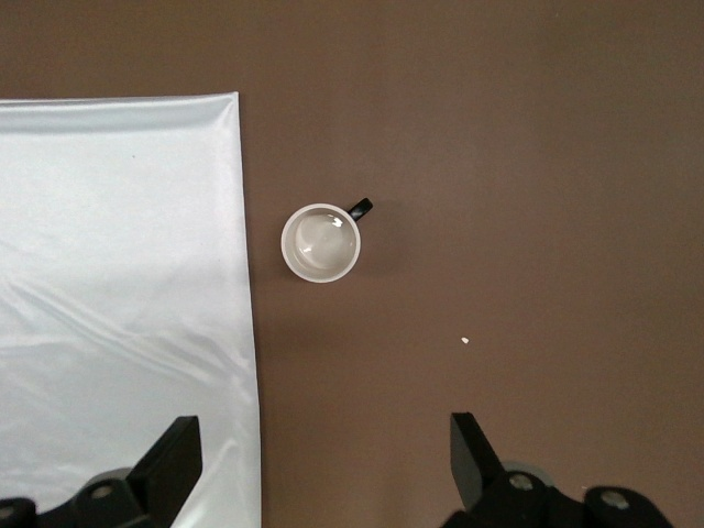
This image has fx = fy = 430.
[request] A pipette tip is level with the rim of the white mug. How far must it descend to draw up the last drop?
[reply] 0.07 meters
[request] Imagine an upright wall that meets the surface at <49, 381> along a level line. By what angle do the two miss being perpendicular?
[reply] 1°
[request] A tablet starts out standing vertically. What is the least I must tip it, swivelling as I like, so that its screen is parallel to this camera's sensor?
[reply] 85°
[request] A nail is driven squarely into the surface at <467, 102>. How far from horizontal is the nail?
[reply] 90°
